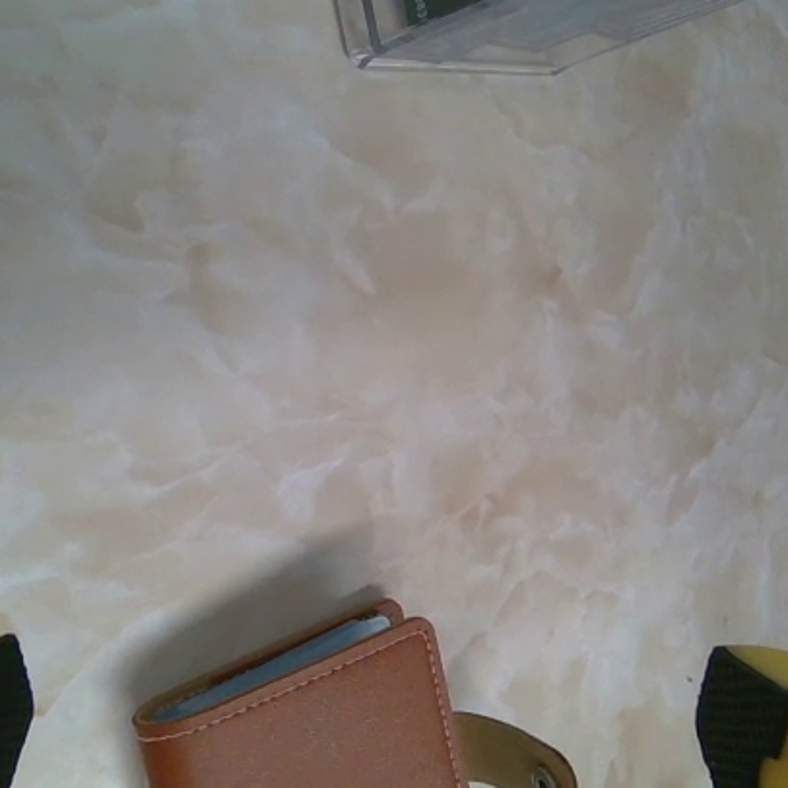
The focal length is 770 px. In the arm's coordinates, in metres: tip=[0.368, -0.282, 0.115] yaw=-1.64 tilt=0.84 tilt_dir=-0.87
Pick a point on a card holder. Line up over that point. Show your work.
Card holder: at (325, 744)
Spot straight below the gripper: (87, 581)
Gap right in the picture ~ 0.049 m
Gap up in the picture ~ -0.040 m
Picture right, in the arm's axes = (cos(yaw), sin(yaw)) = (cos(-1.64), sin(-1.64)) = (-0.069, -0.998)
Picture up, in the arm's axes = (-sin(yaw), cos(yaw)) = (0.998, -0.069)
Move = gap right * picture right + gap up * picture up = 0.049 * (-0.069, -0.998) + (-0.040) * (0.998, -0.069) = (-0.043, -0.046) m
Target = tip + move = (0.368, -0.282) + (-0.043, -0.046) = (0.325, -0.328) m
Distance to move = sqrt((-0.043)**2 + (-0.046)**2) = 0.063 m
Lined up to begin with (within 0.02 m)? 0.063 >= 0.02, so no
